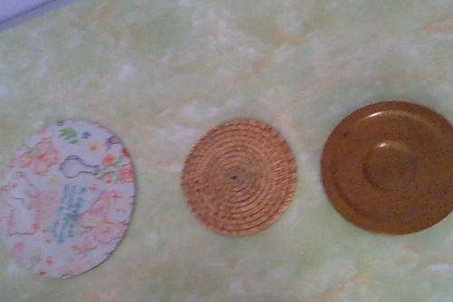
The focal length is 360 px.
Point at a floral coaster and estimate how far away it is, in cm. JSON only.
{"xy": [66, 197], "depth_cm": 38.0}
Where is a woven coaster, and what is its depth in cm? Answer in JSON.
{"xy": [239, 176], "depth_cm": 32.2}
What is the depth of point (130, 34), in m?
0.392
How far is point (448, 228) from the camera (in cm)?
26.9
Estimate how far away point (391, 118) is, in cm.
28.5
